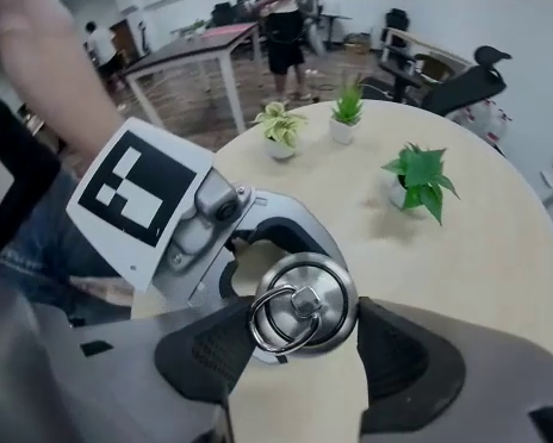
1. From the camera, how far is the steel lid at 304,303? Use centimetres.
Its depth is about 9.0 centimetres.
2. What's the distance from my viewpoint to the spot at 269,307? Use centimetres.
Close to 10.9 centimetres.
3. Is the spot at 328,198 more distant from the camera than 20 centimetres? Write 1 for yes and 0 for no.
1
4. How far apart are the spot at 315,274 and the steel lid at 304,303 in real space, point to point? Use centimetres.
Around 1.9 centimetres.
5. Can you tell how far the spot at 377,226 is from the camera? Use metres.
Depth: 0.232 metres.
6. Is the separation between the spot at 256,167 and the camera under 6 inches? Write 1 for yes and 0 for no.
0
